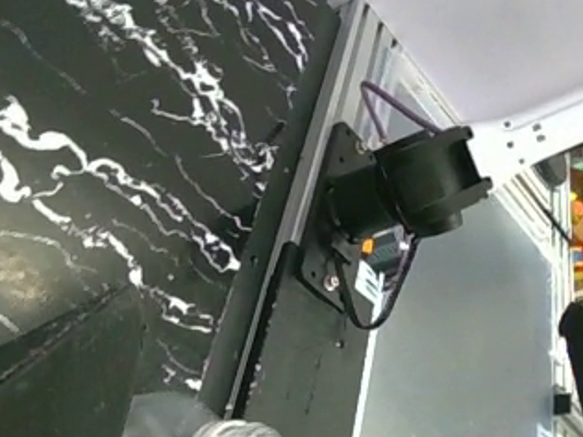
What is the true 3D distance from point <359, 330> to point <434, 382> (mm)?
~130 millimeters
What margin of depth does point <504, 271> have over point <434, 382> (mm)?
~209 millimeters
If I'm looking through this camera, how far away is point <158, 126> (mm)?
~565 millimeters
